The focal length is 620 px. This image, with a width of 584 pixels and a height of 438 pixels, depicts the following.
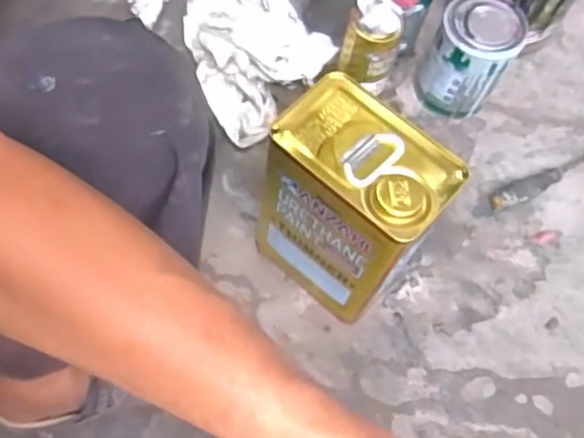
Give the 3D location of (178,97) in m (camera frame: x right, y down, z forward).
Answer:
(-0.060, -0.064, 0.331)

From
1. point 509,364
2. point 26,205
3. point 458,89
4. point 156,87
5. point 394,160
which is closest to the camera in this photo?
point 26,205

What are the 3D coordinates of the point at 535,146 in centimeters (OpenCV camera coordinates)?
(33.4, -9.9, 90.1)

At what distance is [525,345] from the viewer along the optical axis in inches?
30.50

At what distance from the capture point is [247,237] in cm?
80.5

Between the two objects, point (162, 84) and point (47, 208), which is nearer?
point (47, 208)

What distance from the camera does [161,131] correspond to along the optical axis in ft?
1.046

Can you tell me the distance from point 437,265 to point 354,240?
0.812 feet

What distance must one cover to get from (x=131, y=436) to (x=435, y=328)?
1.248 ft

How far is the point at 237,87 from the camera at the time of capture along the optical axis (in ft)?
2.885

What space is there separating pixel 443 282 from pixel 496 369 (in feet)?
0.393

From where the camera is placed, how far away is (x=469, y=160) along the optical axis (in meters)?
0.874

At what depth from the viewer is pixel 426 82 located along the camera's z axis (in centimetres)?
87.3

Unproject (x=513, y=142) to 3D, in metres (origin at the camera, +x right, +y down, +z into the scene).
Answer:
(0.303, -0.104, 0.899)

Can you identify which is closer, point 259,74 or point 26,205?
point 26,205

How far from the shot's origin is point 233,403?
257 millimetres

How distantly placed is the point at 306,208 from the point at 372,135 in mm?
93

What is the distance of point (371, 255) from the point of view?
0.596 m

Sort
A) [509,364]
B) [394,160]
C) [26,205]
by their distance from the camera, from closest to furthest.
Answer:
[26,205]
[394,160]
[509,364]

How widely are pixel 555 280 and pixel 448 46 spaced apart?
12.72 inches

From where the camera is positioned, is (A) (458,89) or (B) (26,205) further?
(A) (458,89)

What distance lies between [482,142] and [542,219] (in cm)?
13.1

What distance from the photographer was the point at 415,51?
0.949 m
